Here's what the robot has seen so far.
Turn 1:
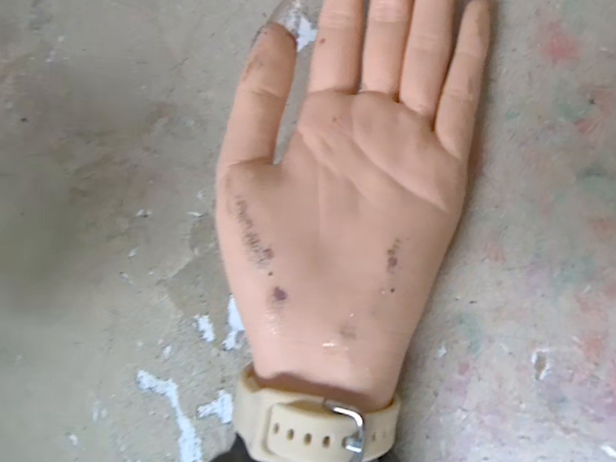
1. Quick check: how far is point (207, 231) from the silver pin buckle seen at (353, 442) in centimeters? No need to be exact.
14
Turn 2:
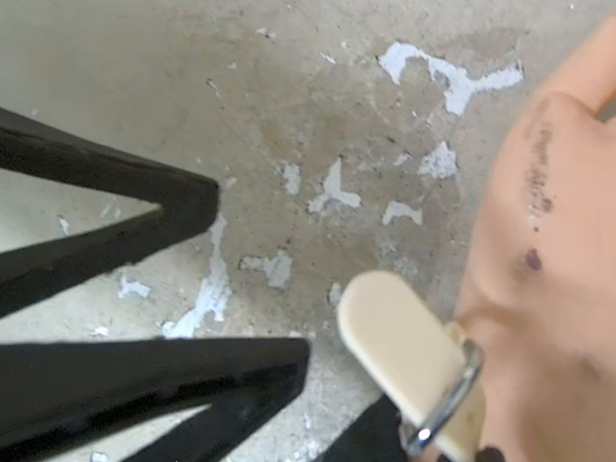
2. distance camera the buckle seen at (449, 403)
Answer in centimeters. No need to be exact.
9
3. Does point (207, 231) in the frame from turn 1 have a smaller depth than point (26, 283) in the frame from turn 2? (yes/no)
No
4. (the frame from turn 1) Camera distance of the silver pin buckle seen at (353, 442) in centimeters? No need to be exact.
18
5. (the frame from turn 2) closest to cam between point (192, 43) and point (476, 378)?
point (476, 378)
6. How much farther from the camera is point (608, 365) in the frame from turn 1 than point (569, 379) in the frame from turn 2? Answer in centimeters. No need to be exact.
5
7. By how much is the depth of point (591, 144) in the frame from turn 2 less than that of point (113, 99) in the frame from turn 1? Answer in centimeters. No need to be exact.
22
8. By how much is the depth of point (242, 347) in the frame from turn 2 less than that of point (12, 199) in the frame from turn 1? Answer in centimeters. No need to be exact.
29
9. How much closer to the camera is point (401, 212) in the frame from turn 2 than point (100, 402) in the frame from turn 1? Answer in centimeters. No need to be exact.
13
